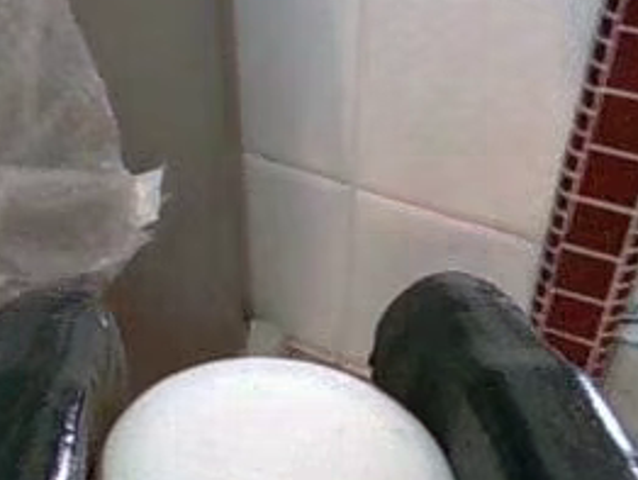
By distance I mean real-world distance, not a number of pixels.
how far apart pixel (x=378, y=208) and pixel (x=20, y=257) About 524 mm.
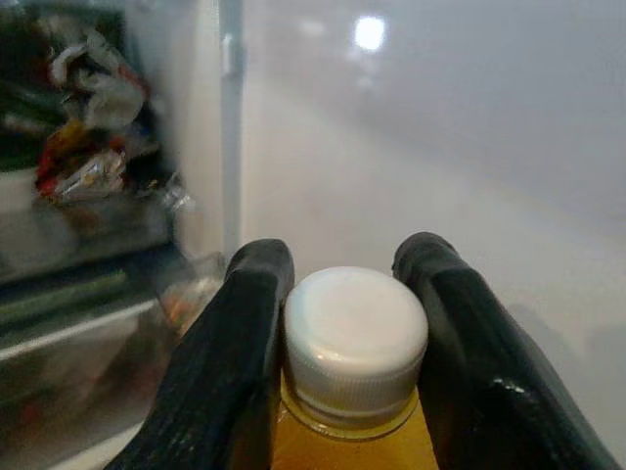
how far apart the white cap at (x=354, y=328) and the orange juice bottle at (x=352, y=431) About 19 mm.
